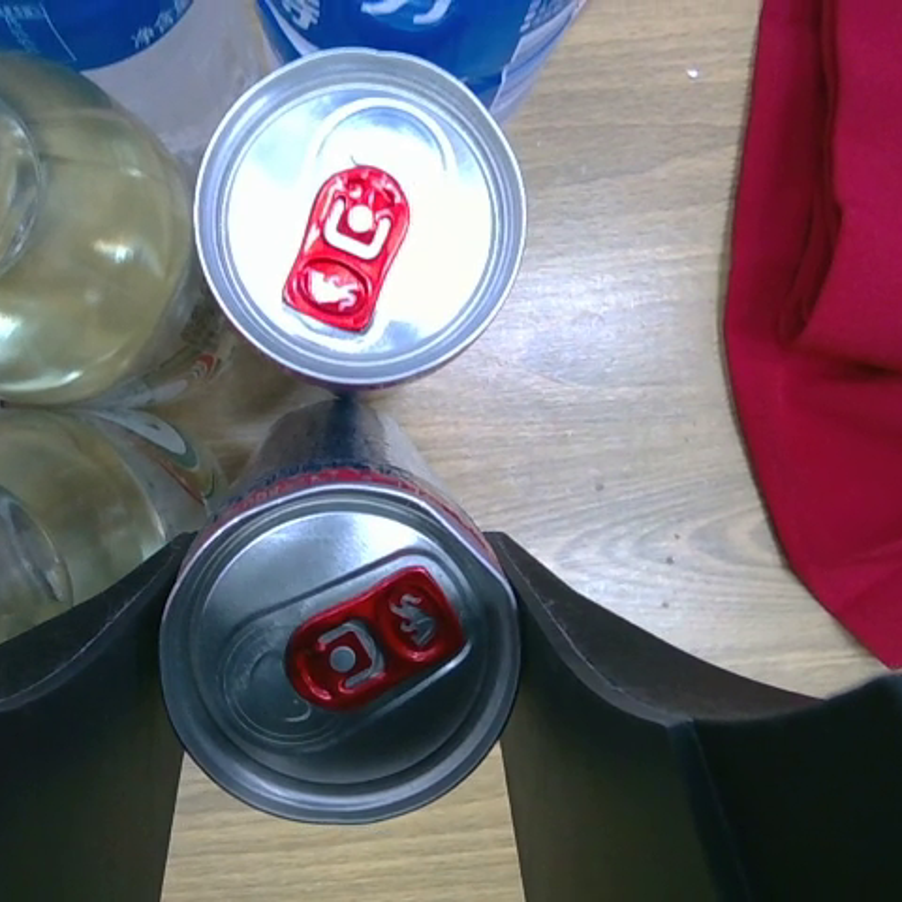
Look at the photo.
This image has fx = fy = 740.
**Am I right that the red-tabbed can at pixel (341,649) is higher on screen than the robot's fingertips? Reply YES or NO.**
NO.

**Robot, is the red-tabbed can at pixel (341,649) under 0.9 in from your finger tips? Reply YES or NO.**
NO.

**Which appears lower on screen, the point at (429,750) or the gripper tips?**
The point at (429,750).

